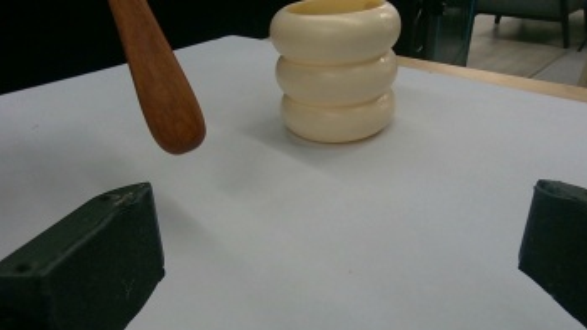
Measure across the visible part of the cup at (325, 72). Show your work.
Real size ~ 9.6 cm
Edge pixels: (275, 72), (396, 72)
Size in the image = 396 - 275 = 121 px
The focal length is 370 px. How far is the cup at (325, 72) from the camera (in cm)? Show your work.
Distance from the camera = focal length * real size / size in the image = 370 * 9.6 / 121 = 29.4 cm
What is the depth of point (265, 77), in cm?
46.2
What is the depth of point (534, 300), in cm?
17.3
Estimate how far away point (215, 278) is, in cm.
19.8
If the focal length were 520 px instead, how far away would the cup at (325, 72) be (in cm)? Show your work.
Distance from the camera = focal length * real size / size in the image = 520 * 9.6 / 121 = 41.3 cm
